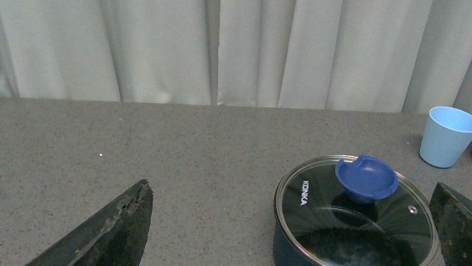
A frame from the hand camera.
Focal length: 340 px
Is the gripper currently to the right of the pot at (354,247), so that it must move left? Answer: no
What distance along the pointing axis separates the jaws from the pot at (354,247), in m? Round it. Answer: 0.14 meters from the fingertips.
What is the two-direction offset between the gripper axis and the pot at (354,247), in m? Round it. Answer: Shift 0.08 meters right and 0.19 meters down.
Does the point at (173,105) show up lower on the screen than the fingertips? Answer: No.
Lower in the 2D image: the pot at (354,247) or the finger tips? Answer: In the 2D image, the pot at (354,247) appears lower than the finger tips.
